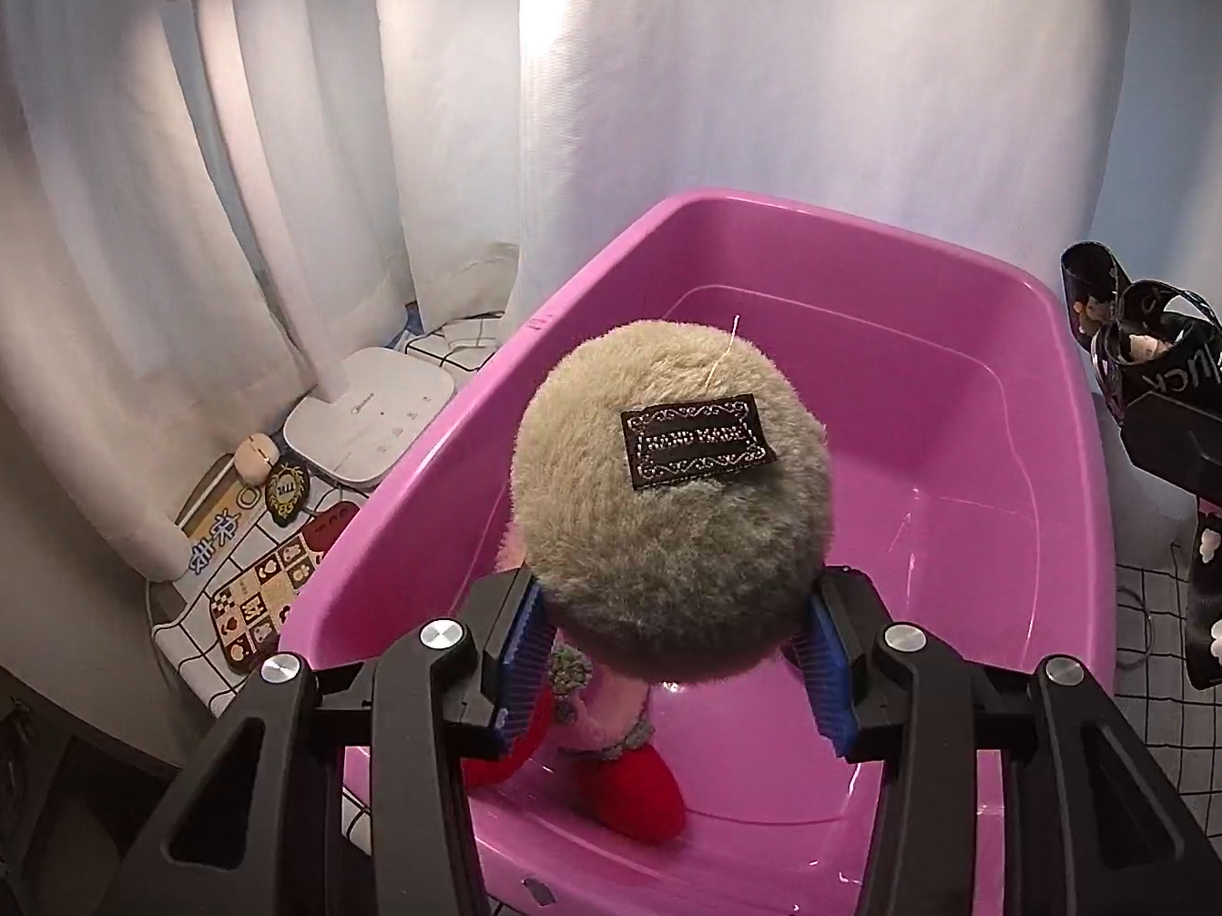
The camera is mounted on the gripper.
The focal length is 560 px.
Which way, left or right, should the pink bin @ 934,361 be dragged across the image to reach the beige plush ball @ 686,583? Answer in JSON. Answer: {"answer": "left"}
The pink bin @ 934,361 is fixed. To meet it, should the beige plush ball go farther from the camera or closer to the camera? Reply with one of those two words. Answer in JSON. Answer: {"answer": "farther"}
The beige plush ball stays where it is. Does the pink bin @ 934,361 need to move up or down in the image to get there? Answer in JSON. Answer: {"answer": "down"}
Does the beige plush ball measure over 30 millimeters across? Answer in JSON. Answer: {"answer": true}
